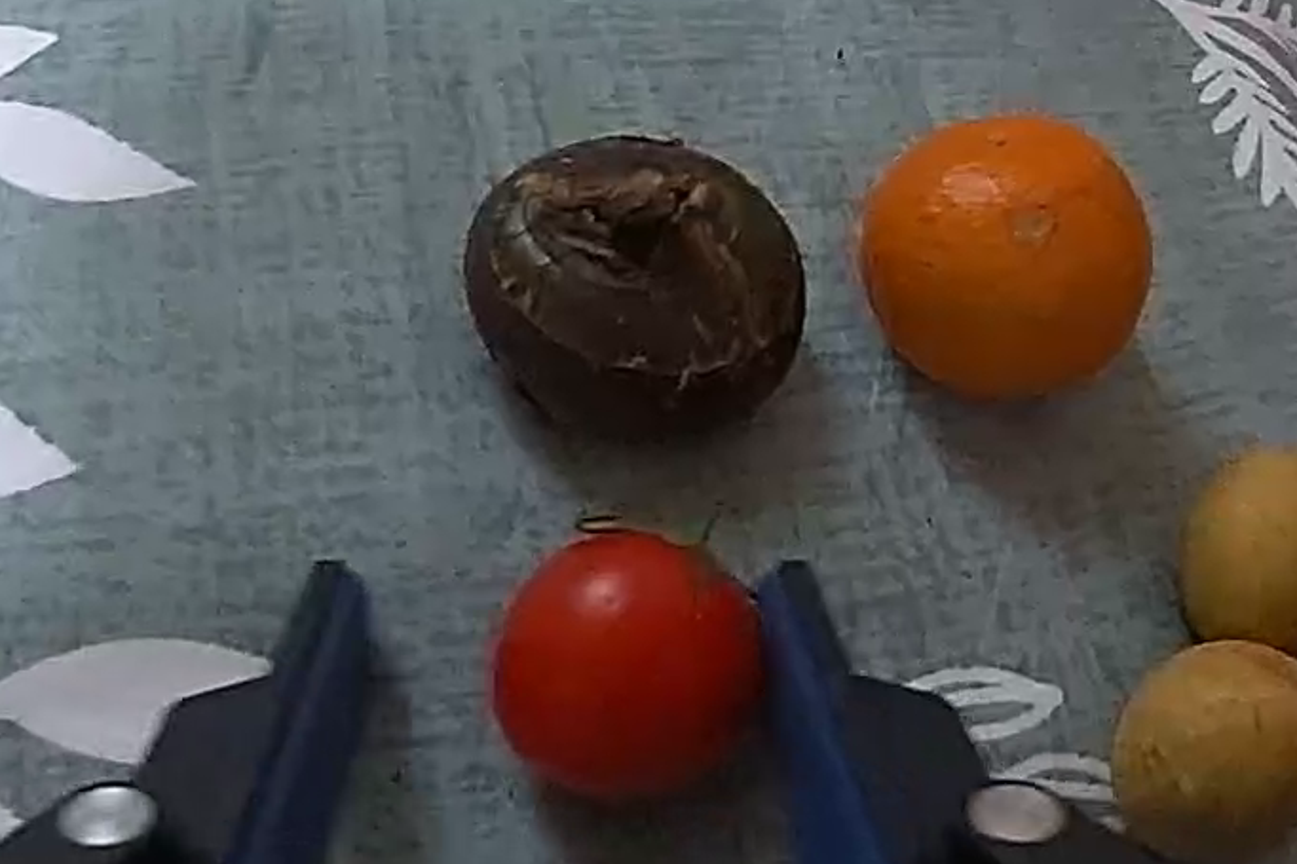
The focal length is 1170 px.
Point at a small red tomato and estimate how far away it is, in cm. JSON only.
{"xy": [621, 657], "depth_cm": 10.7}
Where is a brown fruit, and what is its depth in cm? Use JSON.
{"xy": [1223, 743], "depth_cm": 10.5}
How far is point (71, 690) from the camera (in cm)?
11.8
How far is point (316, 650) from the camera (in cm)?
10.5
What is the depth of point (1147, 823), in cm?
11.0
